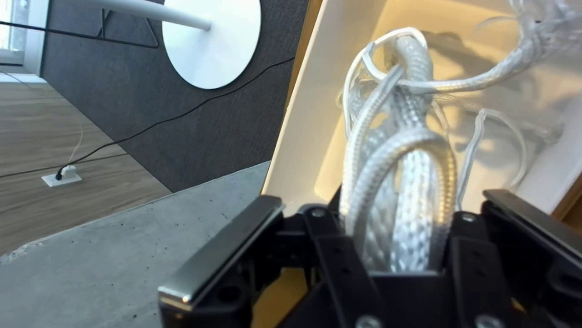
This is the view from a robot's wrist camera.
What's the depth of the spot at (94, 15) in this frame? I need it in centimetres. 203.6 cm.
Distance of the spot at (509, 201) from the lens? I need it in centimetres. 12.7 cm.
Give me the range from the camera to the spot at (41, 294). I need it in centimetres. 55.2 cm.
Tell me the distance from the camera to the spot at (341, 68). I need it in centimetres. 48.2 cm.
How far apart, point to point, are the spot at (94, 15) and the spot at (41, 294)? I need it in centimetres. 202.3 cm.
How far is the spot at (219, 57) from where the picture was taken? I need it in centimetres. 158.6 cm.
